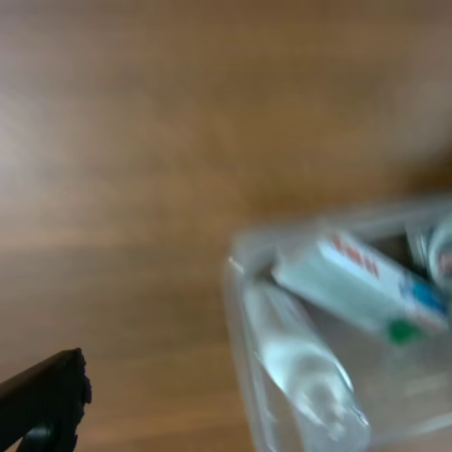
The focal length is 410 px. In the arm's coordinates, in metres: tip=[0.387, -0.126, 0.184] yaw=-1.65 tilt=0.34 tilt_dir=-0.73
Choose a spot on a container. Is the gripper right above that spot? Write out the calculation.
Container: at (413, 381)
Spot straight below the gripper: (225, 223)
Error right in the picture ≈ 0.158 m
Error up in the picture ≈ -0.142 m
Picture right, in the arm's axes = (cos(yaw), sin(yaw)) = (cos(-1.65), sin(-1.65)) = (-0.079, -0.997)
Picture up, in the arm's axes = (-sin(yaw), cos(yaw)) = (0.997, -0.079)
Move = error right × picture right + error up × picture up = 0.158 × (-0.079, -0.997) + (-0.142) × (0.997, -0.079) = (-0.154, -0.146) m
New position = tip + move = (0.387, -0.126) + (-0.154, -0.146) = (0.233, -0.272) m
Length of the move = √((-0.154)² + (-0.146)²) = 0.212 m
Lined up (within 0.02 m)? 0.212 ≥ 0.02, so no
